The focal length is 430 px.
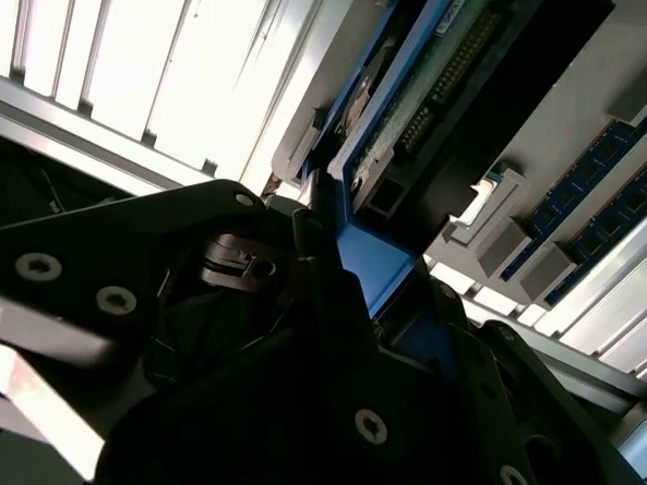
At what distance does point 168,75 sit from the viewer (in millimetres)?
245

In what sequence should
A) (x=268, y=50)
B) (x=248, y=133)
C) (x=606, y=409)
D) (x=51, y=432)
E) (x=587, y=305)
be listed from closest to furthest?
(x=51, y=432) → (x=268, y=50) → (x=248, y=133) → (x=587, y=305) → (x=606, y=409)

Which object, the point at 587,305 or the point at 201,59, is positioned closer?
the point at 201,59

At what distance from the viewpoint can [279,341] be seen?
3.24 inches

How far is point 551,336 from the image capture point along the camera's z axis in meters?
0.327

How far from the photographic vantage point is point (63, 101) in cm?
25.3

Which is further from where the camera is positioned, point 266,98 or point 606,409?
point 606,409

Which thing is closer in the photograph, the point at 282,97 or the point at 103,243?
the point at 103,243

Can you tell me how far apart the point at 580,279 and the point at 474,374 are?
0.214 m

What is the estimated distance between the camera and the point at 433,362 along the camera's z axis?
0.099 metres

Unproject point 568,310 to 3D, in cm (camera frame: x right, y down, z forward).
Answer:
(17.9, 5.0, 31.4)

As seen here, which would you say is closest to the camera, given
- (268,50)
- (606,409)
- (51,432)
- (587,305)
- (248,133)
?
(51,432)

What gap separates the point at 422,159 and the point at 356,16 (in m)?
0.147

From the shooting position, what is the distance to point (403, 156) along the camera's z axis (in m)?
0.116

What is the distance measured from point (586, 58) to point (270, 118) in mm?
174

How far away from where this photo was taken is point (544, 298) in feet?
0.900

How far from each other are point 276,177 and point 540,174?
0.525 ft

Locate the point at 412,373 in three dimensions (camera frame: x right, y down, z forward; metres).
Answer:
(0.018, 0.027, 0.088)

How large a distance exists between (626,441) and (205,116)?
39.5 centimetres

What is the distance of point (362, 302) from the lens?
9.4 centimetres

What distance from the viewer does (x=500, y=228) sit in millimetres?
272

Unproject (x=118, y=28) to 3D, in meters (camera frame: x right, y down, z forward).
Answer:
(-0.112, -0.117, 0.233)
